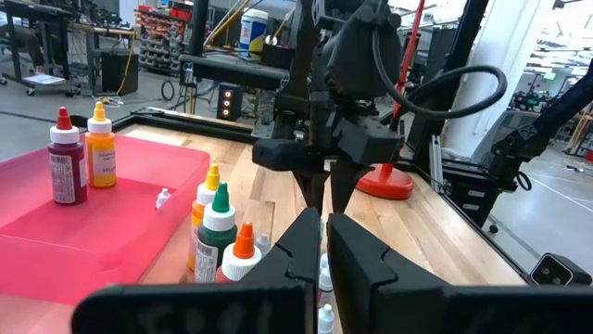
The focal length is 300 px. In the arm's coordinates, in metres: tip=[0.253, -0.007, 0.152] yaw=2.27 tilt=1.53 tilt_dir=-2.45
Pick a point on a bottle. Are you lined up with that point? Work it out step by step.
Bottle: pixel (65, 147)
Spot straight below the gripper: below the picture
Error right in the picture ≈ -0.282 m
Error up in the picture ≈ 0.255 m
Picture right, in the arm's axes = (cos(yaw), sin(yaw)) = (cos(2.27), sin(2.27)) = (-0.644, 0.765)
Picture up, in the arm's axes = (-sin(yaw), cos(yaw)) = (-0.765, -0.644)
Move = error right × picture right + error up × picture up = -0.282 × (-0.644, 0.765) + 0.255 × (-0.765, -0.644) = (-0.013, -0.380) m
New position = tip + move = (0.253, -0.007) + (-0.013, -0.380) = (0.240, -0.387) m
Distance to move = √((-0.013)² + (-0.380)²) = 0.380 m
Lined up (within 0.02 m)? 0.380 ≥ 0.02, so no
